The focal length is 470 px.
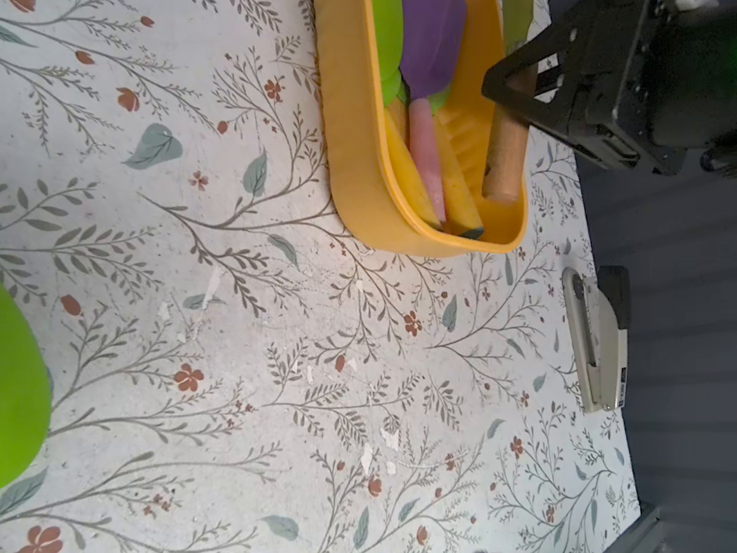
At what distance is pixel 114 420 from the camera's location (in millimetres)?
200

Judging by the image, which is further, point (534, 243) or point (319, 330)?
point (534, 243)

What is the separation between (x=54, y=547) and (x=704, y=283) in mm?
684

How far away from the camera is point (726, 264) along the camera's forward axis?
581mm

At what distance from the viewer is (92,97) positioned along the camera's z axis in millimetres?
226

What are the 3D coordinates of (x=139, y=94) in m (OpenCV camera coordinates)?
(-0.120, -0.087, 0.243)

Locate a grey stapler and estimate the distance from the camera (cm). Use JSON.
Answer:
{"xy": [596, 341], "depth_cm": 52.7}

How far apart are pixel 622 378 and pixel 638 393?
0.163m

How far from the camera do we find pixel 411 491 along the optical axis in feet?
1.044

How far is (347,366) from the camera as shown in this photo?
0.302m

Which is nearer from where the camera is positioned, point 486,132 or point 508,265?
point 486,132

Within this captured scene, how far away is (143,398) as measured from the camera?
0.211 m

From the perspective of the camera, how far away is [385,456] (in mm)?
309

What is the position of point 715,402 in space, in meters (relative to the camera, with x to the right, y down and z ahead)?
(0.415, 0.144, 0.579)

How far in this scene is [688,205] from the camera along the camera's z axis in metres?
0.609

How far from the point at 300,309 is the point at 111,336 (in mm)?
109

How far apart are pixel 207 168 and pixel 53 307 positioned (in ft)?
0.350
